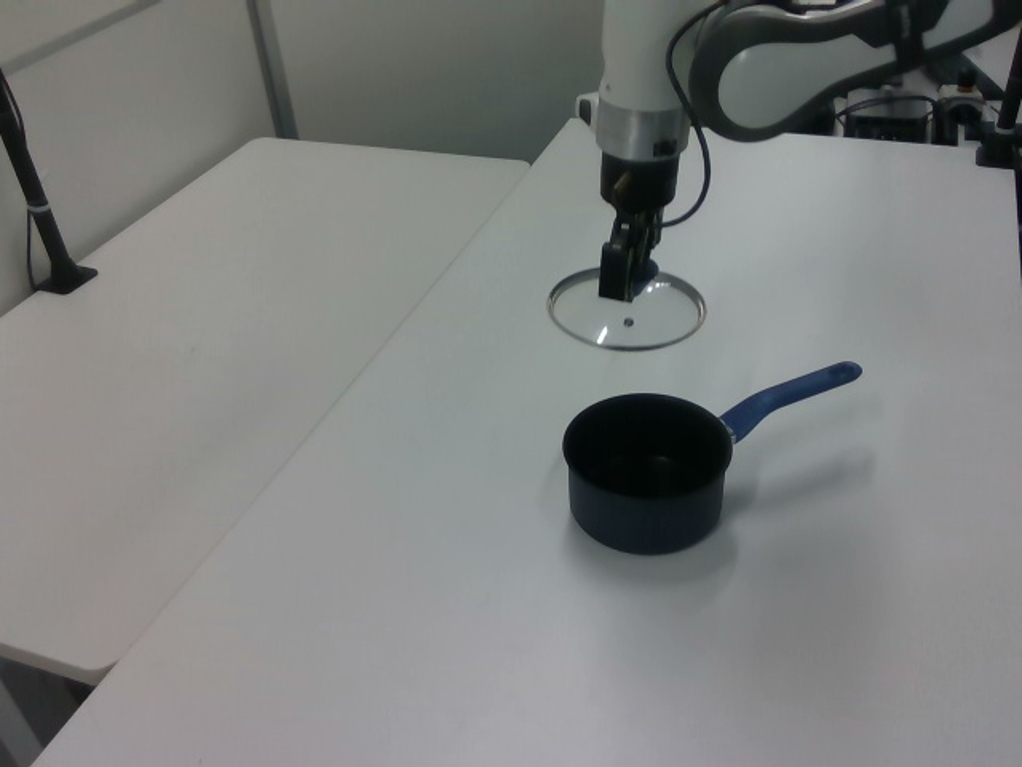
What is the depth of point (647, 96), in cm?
85.8
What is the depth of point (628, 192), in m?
0.920
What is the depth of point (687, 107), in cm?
87.9
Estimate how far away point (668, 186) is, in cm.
92.5
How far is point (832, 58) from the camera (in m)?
0.744
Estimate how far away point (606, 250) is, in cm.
93.2
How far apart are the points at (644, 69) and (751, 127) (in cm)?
12.3
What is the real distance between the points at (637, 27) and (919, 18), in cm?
22.1
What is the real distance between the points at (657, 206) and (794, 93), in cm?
20.1
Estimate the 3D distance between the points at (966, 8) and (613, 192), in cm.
33.0
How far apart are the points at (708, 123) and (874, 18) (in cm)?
14.4
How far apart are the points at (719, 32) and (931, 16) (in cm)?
15.5
